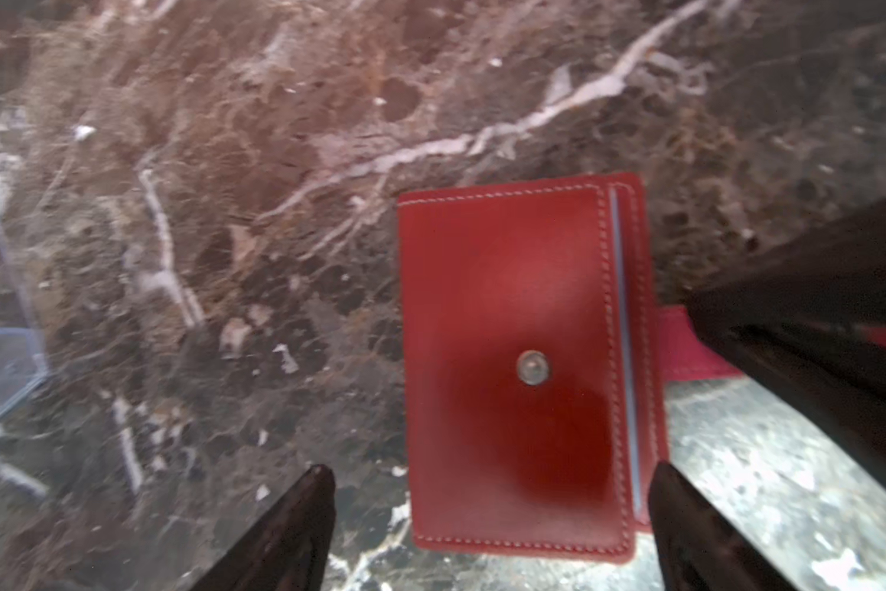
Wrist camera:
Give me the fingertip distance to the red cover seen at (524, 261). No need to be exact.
About 56 millimeters.
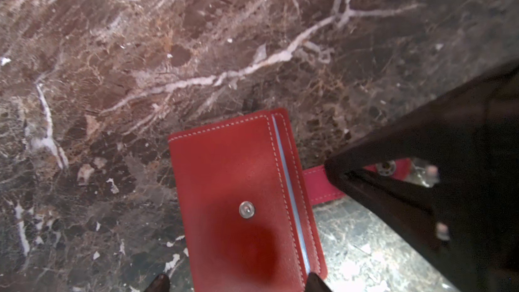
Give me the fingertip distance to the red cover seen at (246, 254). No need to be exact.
About 29 millimeters.
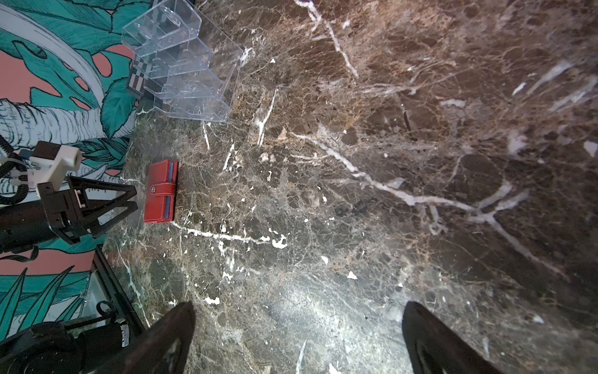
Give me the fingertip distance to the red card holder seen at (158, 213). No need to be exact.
About 367 millimeters.
